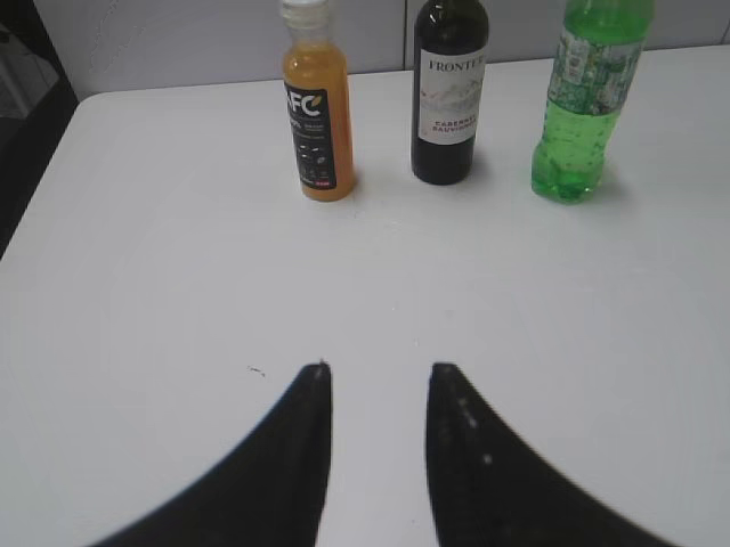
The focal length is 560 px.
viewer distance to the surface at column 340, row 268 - 47.3 cm.
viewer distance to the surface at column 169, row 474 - 35.4 cm.
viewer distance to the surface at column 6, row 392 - 39.3 cm.
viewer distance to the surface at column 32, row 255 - 48.2 cm.
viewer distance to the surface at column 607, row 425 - 37.4 cm.
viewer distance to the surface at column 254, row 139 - 59.9 cm.
